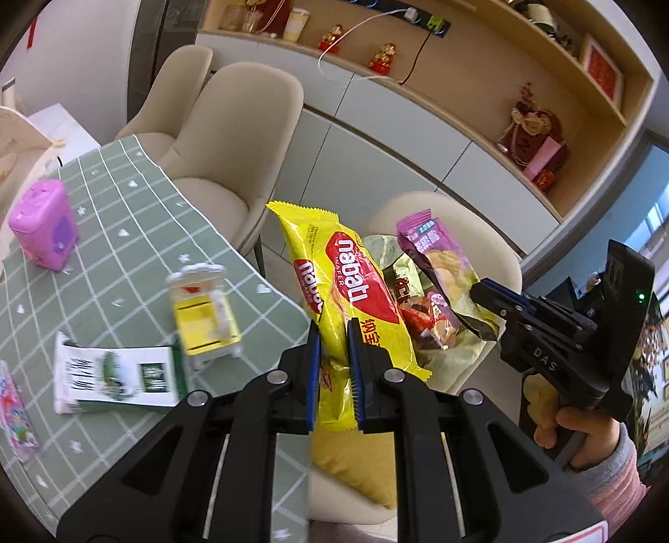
[request] Do you think point [364, 427] or the yellow-white packet at [205, 318] is closer to the camera? Not visible? Then just say can't see it.
[reply] point [364, 427]
[request] Where in the image do you see the yellow Nabati wafer packet, and how far from the camera (in centimeters)? Not visible? Then just say can't see it.
[reply] [351, 292], 13.1 centimetres
